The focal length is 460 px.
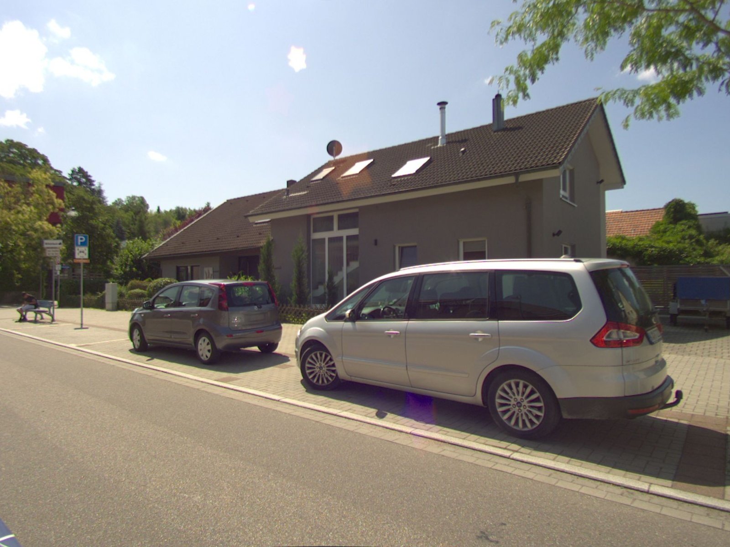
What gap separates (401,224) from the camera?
17171mm

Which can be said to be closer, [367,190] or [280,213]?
[367,190]

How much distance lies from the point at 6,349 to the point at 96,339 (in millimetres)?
2234

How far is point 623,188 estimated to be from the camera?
2277 centimetres

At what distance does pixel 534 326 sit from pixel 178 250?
25671mm

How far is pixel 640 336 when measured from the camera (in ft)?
13.7

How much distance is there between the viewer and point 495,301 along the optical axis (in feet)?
15.6

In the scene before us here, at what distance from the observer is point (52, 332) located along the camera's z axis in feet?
45.9

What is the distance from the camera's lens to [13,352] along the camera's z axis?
9820 millimetres

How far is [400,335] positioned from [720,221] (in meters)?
45.0

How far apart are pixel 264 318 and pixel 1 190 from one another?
130 feet

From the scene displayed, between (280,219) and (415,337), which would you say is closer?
(415,337)

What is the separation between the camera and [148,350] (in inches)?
397

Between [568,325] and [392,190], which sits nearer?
[568,325]

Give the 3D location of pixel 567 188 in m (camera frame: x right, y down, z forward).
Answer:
(7.49, -3.07, 17.57)

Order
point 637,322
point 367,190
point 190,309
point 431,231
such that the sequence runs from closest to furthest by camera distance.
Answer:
point 637,322 → point 190,309 → point 431,231 → point 367,190

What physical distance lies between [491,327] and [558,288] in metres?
0.71

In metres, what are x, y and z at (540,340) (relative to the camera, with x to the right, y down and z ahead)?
(1.61, 0.60, 4.34)

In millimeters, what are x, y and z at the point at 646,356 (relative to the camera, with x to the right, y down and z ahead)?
(2388, 687, 4087)

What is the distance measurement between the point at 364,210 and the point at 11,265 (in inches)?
1239

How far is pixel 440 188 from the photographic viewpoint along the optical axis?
49.8ft

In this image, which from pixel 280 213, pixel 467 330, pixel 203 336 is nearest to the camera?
pixel 467 330

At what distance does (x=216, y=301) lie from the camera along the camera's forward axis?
813cm
